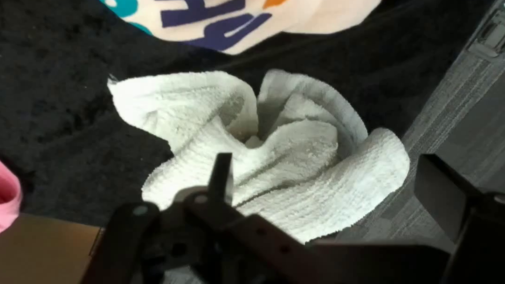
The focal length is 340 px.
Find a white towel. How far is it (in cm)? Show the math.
Location: (279, 158)
Endpoints: (120, 116), (403, 181)
Apparent size = sqrt((403 - 120)^2 + (181 - 116)^2) = 290 px
Physical size: about 18.6 cm
Distance from the camera = focal length * physical size / apparent size = 340 * 18.6 / 290 = 21.8 cm
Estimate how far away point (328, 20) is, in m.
0.189
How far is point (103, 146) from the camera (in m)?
0.258
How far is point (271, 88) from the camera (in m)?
0.234
